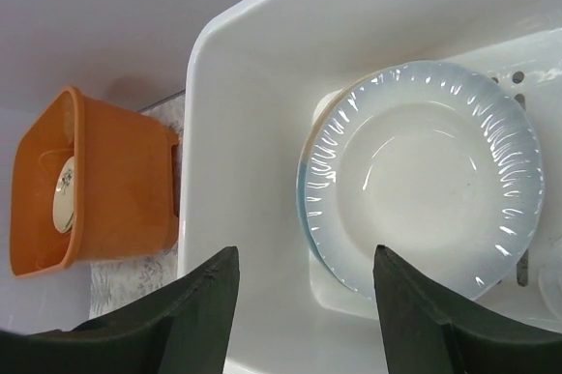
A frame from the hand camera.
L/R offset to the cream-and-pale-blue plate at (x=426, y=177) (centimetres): 9 right
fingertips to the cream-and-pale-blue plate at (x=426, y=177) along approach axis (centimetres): 13
